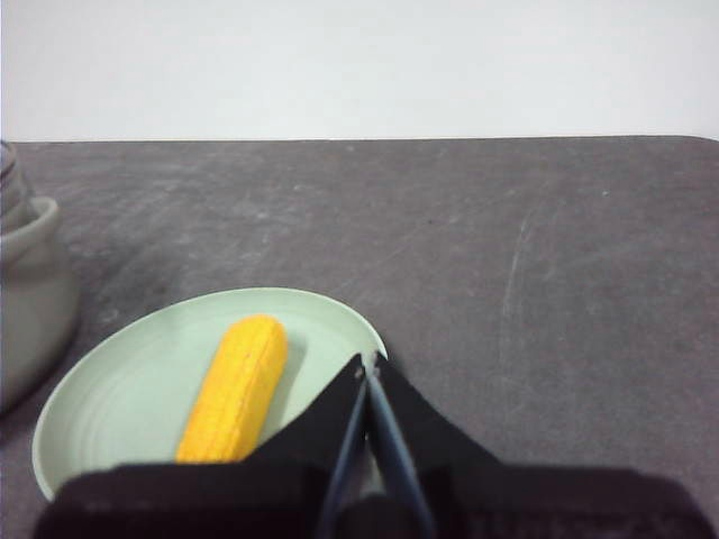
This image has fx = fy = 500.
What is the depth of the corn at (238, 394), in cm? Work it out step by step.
Actual size ≈ 4.1 cm
Endpoints: (203, 380), (269, 406)
Size in the image = √((269 - 203)² + (406 - 380)²) = 71 px
Depth = focal length · actual size / size in the image = 500 · 4.1 / 71 = 28.9 cm
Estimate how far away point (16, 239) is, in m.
0.269
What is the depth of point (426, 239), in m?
0.498
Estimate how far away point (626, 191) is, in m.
0.567
